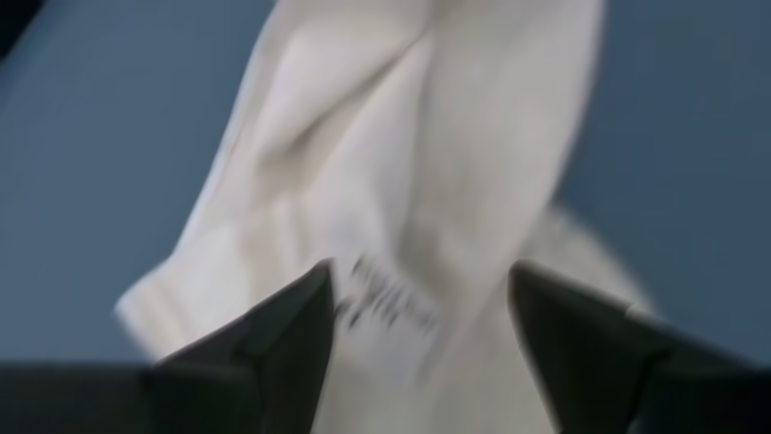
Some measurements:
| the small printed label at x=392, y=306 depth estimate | 14 centimetres. |
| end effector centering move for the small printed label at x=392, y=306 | Left by 1 centimetre, down by 2 centimetres. |
